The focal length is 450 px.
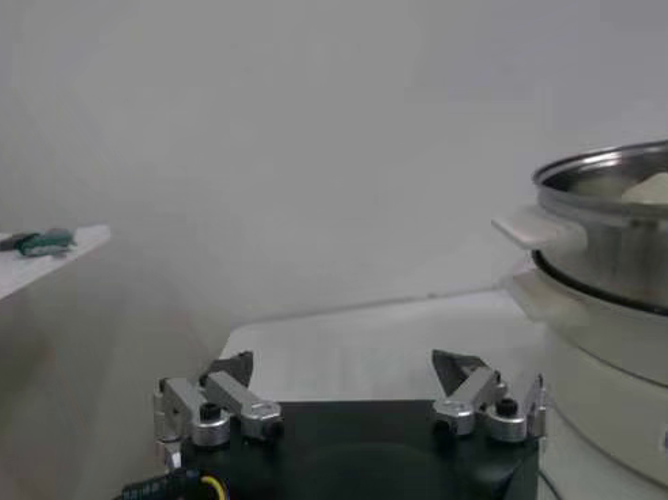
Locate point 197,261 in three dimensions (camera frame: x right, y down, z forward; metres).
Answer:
(-0.216, 0.018, 0.701)

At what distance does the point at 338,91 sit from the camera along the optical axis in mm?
626

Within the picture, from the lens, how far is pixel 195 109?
632 millimetres

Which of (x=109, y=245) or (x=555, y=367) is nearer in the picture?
(x=555, y=367)

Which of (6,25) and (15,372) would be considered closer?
(6,25)

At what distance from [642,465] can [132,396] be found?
742 mm

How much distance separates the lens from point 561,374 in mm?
400

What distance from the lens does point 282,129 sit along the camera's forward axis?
64.1 centimetres

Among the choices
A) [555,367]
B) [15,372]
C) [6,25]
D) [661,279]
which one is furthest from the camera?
[15,372]

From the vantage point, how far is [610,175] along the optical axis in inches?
18.46

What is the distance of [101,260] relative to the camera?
2.294 ft

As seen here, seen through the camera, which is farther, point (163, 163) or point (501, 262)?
point (501, 262)

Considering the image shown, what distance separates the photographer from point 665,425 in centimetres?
30.7

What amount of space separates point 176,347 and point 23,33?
1.678 ft

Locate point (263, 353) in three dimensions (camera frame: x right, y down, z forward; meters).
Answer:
(-0.100, 0.145, 0.622)

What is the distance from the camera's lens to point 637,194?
17.20 inches

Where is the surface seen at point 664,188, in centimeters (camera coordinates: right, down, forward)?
(30.8, -5.8, 42.2)

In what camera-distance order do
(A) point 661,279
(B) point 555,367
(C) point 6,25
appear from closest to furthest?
(A) point 661,279, (B) point 555,367, (C) point 6,25

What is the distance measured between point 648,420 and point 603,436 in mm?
49

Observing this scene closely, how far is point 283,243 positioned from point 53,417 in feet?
1.78

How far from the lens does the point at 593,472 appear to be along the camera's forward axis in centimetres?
35.4

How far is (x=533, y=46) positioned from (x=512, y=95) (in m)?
0.07

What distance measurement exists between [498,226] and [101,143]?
1.853 ft
